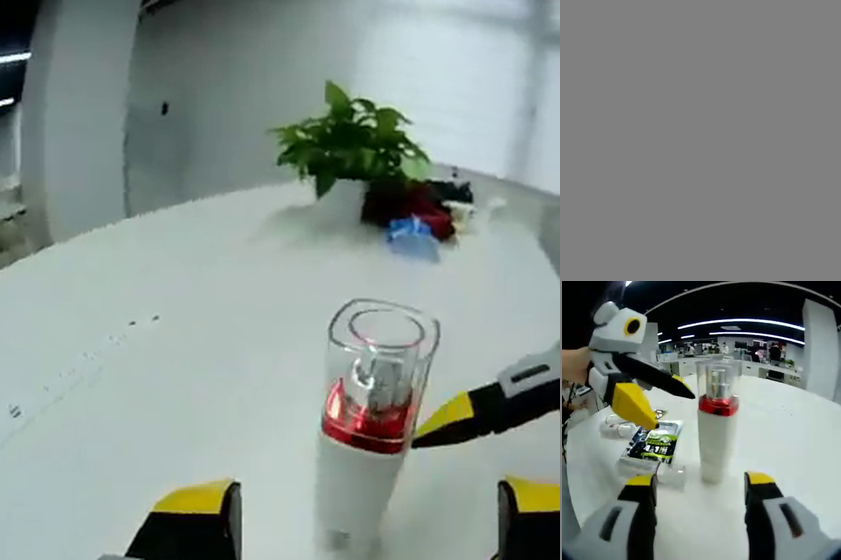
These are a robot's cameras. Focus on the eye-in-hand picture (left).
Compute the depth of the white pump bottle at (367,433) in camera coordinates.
120 mm.
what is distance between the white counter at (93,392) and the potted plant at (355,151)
683 mm.
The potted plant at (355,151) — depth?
742 mm.
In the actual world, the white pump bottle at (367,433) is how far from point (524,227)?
1495 mm.
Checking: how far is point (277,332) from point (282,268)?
200 mm.
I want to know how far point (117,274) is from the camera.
588 mm.
